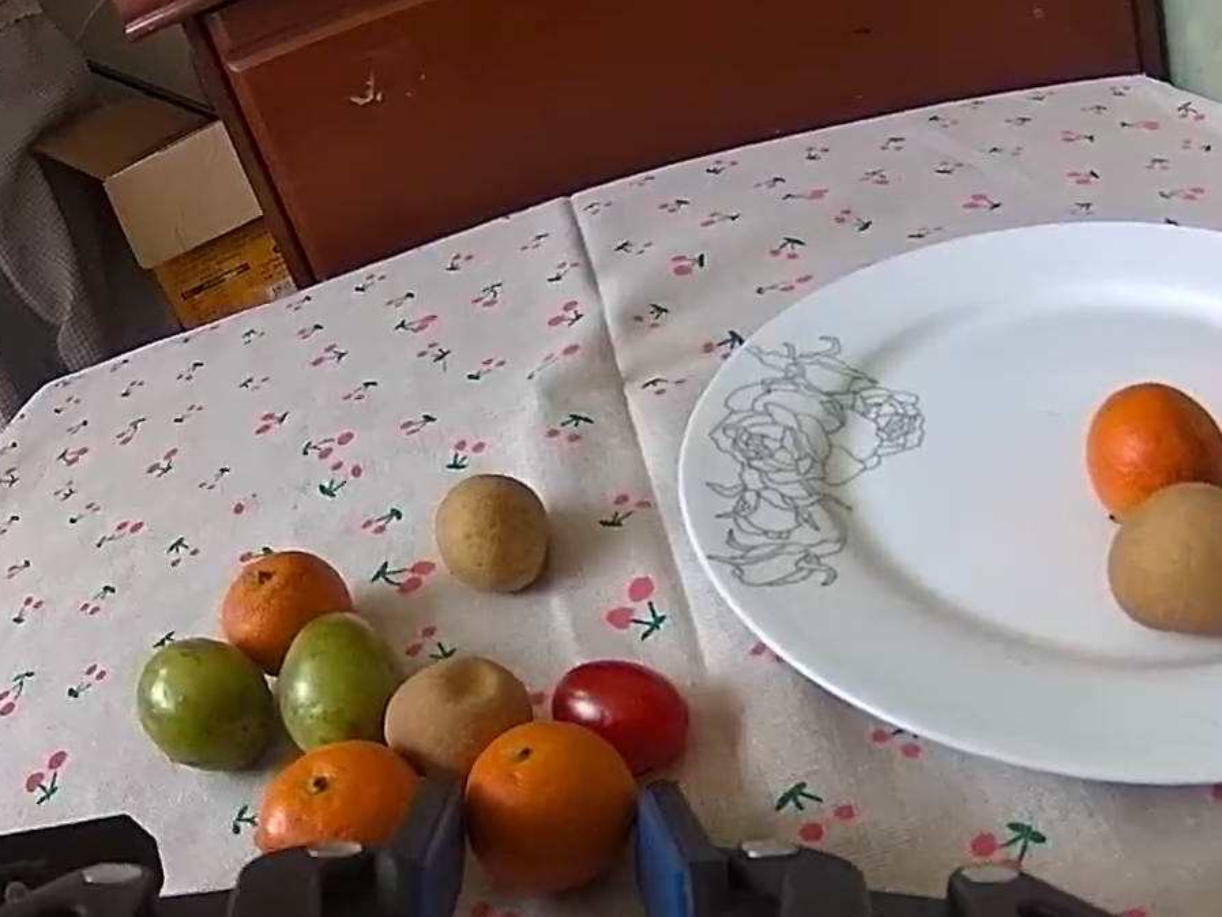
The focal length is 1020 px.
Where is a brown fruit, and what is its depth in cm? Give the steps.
Position in the image: (454, 714)
Endpoints: (403, 756), (505, 668)
Size in the image = sqrt((505 - 403)^2 + (756 - 668)^2) = 135 px
Actual size ≈ 2.5 cm
Distance from the camera = focal length * actual size / size in the image = 1020 * 2.5 / 135 = 18.9 cm
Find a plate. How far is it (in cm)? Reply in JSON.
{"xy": [992, 684], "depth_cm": 15.9}
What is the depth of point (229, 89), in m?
0.433
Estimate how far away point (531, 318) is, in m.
0.349
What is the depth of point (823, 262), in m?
0.314
